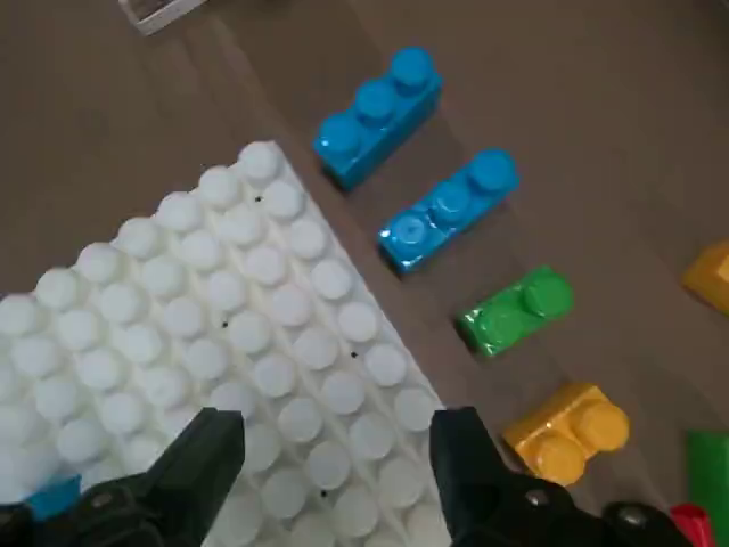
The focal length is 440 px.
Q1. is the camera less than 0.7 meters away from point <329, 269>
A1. Yes

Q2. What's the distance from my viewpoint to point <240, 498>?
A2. 0.266 meters

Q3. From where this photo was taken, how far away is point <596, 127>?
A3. 0.324 meters

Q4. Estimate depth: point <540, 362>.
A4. 0.302 meters

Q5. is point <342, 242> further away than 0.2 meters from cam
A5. Yes

